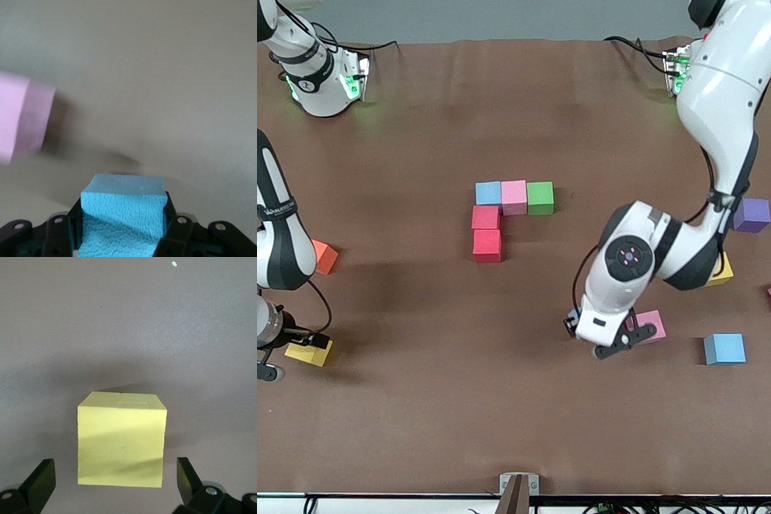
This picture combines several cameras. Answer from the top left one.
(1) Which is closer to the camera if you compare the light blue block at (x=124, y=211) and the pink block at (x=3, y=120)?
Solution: the light blue block
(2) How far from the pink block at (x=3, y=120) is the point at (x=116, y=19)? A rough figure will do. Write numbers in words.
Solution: five inches
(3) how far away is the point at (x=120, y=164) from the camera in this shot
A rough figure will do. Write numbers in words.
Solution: nine inches
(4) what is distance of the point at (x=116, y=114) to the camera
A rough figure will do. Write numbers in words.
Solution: eight inches
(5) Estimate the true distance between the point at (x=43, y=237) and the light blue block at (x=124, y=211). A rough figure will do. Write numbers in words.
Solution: two inches
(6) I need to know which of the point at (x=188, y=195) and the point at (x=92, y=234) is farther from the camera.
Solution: the point at (x=188, y=195)
